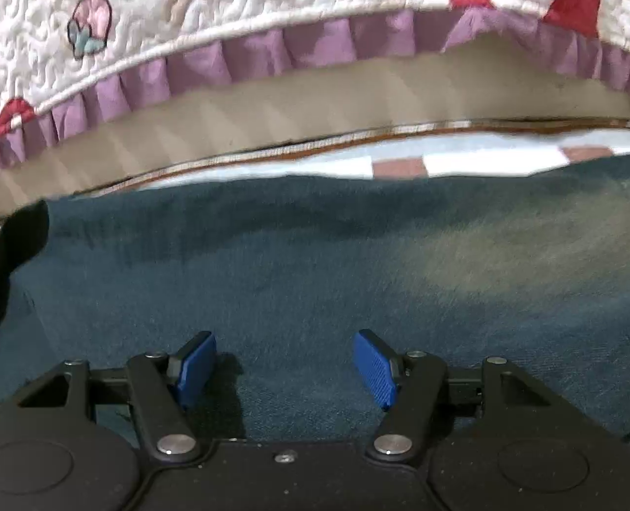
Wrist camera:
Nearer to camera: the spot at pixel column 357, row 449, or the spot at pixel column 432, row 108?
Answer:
the spot at pixel column 357, row 449
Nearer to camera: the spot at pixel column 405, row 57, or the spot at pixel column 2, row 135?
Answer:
the spot at pixel column 405, row 57
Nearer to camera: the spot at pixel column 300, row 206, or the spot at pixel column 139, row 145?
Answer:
the spot at pixel column 300, row 206
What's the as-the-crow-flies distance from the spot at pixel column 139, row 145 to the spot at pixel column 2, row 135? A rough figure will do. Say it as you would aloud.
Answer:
two hundred twenty-seven millimetres
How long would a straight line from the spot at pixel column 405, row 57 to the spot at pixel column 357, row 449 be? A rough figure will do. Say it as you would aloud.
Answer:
three hundred thirty-one millimetres
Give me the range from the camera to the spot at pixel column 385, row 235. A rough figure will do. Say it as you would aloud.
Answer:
two hundred nine millimetres
